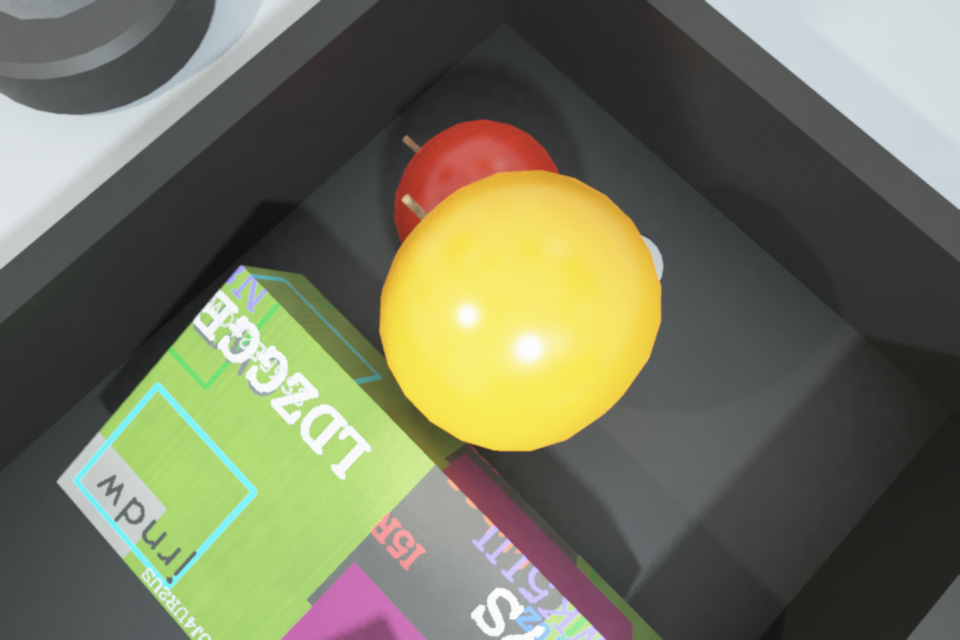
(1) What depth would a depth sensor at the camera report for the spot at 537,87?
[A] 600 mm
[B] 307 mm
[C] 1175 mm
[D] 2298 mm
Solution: B
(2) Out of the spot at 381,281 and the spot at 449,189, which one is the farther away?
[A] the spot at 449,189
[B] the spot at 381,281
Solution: B
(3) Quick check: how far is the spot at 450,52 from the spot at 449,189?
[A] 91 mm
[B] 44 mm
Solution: A
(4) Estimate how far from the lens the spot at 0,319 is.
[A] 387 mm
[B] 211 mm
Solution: B
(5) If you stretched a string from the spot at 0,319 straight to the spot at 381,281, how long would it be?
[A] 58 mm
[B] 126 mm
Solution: B
